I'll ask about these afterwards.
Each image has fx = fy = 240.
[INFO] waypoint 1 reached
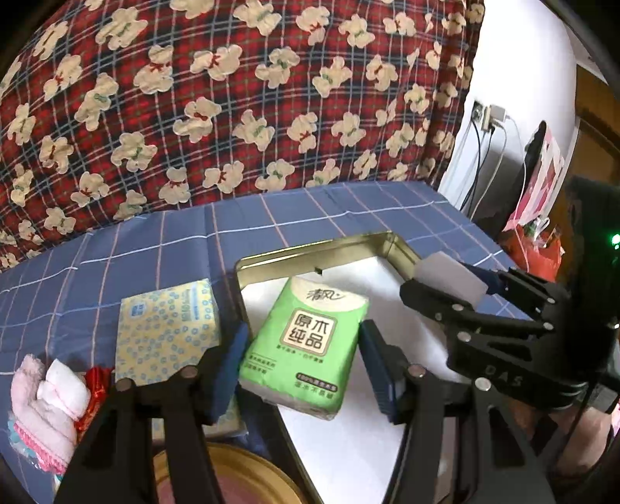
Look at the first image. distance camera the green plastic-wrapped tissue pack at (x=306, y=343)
about 0.103 m

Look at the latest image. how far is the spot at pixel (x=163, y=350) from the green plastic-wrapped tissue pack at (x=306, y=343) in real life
about 0.112 m

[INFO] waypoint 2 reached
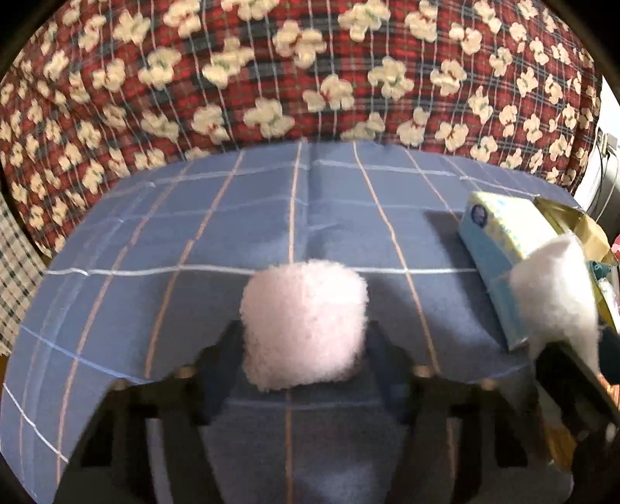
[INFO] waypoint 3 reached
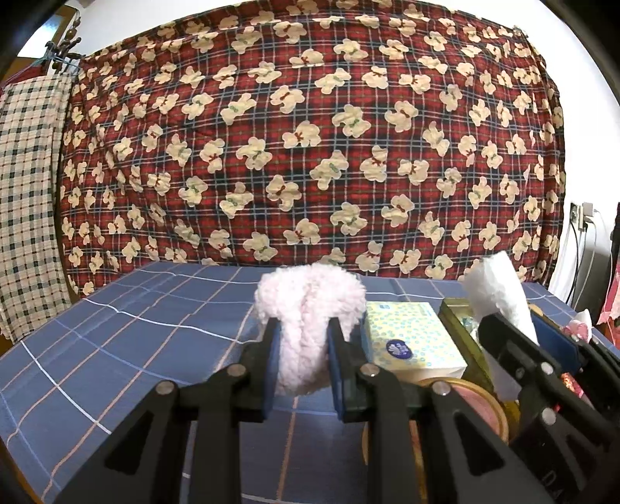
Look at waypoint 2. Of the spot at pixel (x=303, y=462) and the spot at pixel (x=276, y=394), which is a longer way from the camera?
the spot at pixel (x=276, y=394)

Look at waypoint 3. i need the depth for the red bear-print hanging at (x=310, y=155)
about 0.434 m

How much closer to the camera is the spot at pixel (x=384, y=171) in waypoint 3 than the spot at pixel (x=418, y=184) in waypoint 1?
0.103 m

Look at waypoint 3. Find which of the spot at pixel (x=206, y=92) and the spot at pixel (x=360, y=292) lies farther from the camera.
the spot at pixel (x=206, y=92)

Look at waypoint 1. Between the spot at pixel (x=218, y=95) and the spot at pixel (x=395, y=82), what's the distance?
about 0.338 m

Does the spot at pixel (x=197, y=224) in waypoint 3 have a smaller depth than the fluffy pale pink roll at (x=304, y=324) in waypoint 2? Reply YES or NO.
NO

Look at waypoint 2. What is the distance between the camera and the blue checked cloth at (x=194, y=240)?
about 0.200 m

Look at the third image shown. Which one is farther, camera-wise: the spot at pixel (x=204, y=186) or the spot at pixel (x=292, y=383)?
the spot at pixel (x=204, y=186)

